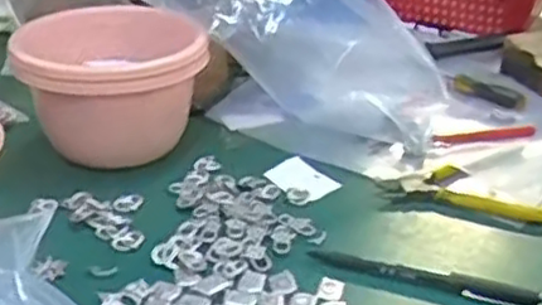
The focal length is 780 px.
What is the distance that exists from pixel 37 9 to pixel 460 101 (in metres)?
0.489

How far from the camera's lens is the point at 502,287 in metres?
0.497

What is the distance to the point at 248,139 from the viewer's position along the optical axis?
703mm

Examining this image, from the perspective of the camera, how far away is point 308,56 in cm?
74.0

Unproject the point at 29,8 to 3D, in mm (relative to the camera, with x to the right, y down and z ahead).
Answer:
(-277, -166, 911)

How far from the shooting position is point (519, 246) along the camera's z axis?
0.557 meters

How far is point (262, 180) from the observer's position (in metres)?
0.625

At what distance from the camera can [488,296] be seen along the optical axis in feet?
1.614

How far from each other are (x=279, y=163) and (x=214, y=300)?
19.4cm

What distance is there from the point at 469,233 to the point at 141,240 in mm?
236

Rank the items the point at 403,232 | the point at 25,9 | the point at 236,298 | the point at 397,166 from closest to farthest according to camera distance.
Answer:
the point at 236,298, the point at 403,232, the point at 397,166, the point at 25,9

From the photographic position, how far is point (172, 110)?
0.632 metres

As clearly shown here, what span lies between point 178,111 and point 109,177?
0.076 meters

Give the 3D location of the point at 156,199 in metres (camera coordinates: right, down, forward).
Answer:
(-0.086, 0.035, 0.598)

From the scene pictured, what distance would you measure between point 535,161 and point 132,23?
1.218ft

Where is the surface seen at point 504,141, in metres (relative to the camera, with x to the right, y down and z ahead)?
(0.212, -0.010, 0.701)

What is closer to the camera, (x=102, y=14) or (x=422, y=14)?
(x=102, y=14)

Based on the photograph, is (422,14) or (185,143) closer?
(185,143)

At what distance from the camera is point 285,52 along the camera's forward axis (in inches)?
28.12

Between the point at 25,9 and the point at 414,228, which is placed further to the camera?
the point at 25,9

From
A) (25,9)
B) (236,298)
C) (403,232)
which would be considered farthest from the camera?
(25,9)

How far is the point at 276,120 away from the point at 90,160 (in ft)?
0.566

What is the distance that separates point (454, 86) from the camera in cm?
80.2
